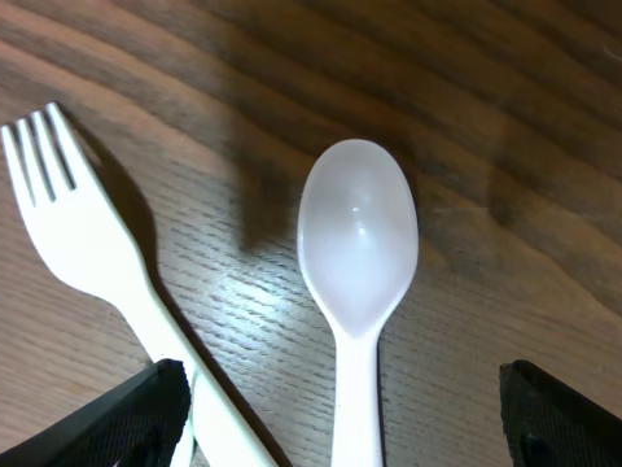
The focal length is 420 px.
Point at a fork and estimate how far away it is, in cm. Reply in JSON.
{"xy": [79, 234], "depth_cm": 12.1}
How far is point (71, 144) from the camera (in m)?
0.116
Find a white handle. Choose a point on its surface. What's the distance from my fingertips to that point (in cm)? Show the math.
Where the fingertips would meet: at (333, 383), depth ≈ 9.5 cm
White handle: at (350, 396), depth ≈ 13.9 cm
Forward = object depth − fingertip depth = 13.9 − 9.5 = 4.4 cm
Right of the fingertips ≈ 0.5 cm
Down from the fingertips ≈ 2.0 cm
Total distance = √(forward² + right² + down²) = √(4.4² + 0.5² + 2.0²) = 4.9 cm
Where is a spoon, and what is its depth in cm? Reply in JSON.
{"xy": [355, 222], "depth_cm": 11.7}
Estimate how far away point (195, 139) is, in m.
0.116
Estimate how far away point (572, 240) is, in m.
0.122
